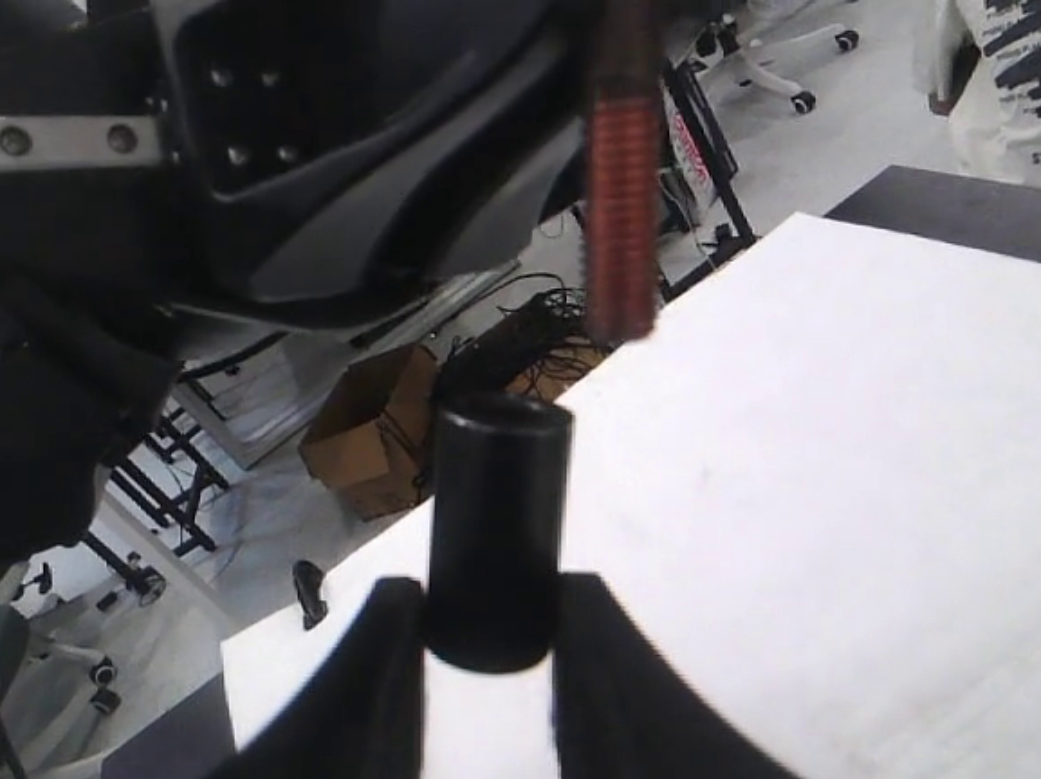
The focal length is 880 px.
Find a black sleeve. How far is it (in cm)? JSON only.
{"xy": [493, 527], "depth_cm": 10.2}
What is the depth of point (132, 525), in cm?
182.3
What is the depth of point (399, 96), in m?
0.115
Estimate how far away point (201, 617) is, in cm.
248.4
